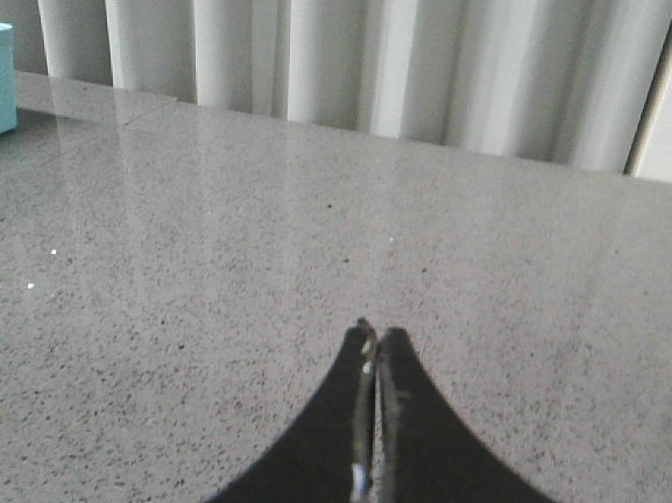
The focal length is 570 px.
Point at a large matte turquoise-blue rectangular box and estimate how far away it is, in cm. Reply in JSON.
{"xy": [8, 119], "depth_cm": 58.5}
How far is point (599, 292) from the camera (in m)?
0.433
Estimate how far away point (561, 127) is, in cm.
68.7
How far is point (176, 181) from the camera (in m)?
0.530
